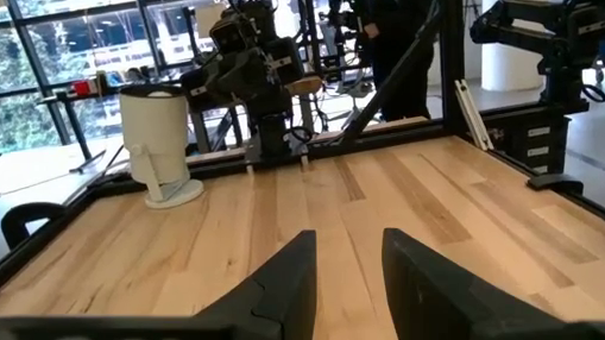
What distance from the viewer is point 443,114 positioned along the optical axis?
0.78 m

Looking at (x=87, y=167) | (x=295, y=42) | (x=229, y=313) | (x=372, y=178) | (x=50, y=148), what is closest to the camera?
(x=229, y=313)

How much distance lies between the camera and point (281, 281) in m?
0.07

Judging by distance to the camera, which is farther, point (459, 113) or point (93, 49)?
point (93, 49)

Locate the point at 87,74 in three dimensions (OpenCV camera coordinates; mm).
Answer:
(-2309, -1027, 4230)

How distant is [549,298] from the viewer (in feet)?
1.04

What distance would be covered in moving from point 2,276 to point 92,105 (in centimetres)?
399.8

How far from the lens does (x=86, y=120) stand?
4062mm

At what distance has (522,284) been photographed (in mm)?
337

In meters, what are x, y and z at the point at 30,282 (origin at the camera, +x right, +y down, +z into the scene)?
(-0.350, 0.145, 0.501)

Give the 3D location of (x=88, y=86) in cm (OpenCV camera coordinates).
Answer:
(-204.6, -80.1, 376.7)

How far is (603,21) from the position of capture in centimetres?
69.5

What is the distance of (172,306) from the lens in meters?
0.40

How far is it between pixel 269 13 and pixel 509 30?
0.58 m

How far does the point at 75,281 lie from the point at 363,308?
365 mm

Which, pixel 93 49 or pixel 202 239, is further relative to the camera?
pixel 93 49

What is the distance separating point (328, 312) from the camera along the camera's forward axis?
0.35m

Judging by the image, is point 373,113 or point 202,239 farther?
point 373,113

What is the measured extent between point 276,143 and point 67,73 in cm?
437.2

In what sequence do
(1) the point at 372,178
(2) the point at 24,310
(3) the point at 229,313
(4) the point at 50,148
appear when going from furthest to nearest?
(4) the point at 50,148, (1) the point at 372,178, (2) the point at 24,310, (3) the point at 229,313

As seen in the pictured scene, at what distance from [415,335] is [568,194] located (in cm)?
50.1

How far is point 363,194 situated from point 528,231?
0.759 feet

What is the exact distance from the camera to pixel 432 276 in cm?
7.4
